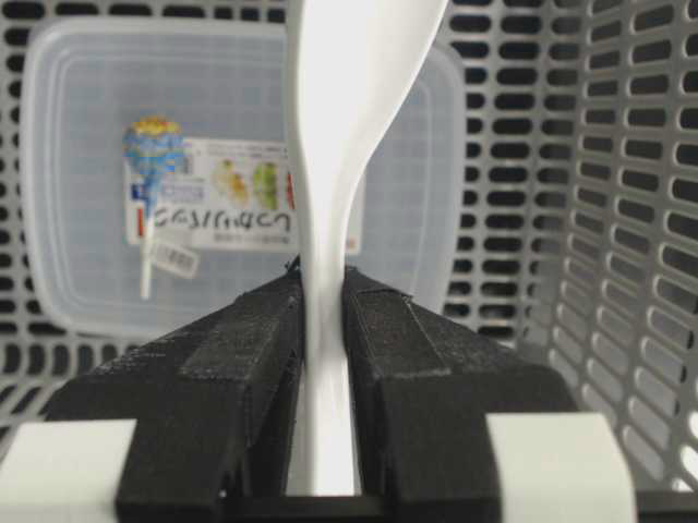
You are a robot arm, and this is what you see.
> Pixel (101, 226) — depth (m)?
0.341 metres
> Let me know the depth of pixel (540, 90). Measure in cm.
39.3 centimetres
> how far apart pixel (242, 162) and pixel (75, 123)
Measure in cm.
8.1 centimetres
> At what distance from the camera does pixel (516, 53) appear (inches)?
15.5 inches
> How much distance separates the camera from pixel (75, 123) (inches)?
12.9 inches
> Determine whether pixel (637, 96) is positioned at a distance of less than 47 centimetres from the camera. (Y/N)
Y
